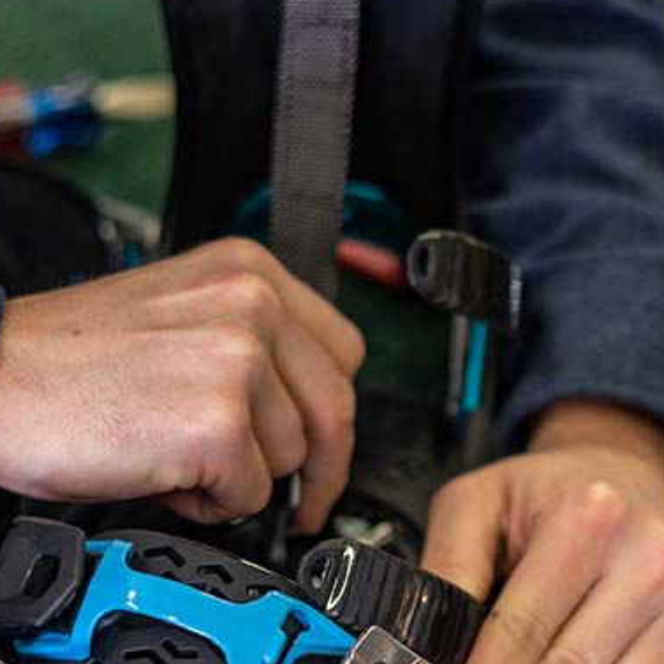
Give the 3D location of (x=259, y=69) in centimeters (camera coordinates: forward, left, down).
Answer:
(72, 3, -10)

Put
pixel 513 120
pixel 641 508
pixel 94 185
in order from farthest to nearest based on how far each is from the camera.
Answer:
pixel 94 185
pixel 513 120
pixel 641 508

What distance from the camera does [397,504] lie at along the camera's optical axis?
68cm

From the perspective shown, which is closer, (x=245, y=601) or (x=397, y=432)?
(x=245, y=601)

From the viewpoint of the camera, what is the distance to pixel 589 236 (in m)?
0.76

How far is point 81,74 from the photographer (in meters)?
1.09

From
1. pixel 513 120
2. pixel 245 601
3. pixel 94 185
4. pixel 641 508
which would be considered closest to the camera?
pixel 245 601

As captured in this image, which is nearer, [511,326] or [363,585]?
[363,585]

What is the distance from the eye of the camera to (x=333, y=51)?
27.5 inches

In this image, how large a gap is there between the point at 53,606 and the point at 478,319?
0.72 ft

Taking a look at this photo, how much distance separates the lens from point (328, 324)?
0.62 m

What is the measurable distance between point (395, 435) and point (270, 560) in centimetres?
11

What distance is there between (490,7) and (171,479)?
0.34 metres

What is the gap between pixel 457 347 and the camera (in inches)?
28.1

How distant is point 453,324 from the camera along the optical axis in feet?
2.36

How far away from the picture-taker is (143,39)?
115 centimetres

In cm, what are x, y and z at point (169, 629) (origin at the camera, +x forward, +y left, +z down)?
(52, 4, 8)

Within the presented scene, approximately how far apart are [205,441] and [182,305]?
0.15 feet

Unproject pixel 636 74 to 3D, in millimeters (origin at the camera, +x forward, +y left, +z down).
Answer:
(823, -128, -108)

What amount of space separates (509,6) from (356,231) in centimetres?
12

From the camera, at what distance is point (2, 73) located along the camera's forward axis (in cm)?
109

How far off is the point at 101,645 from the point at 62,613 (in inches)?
0.5

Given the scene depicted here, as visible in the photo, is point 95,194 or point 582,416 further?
point 95,194
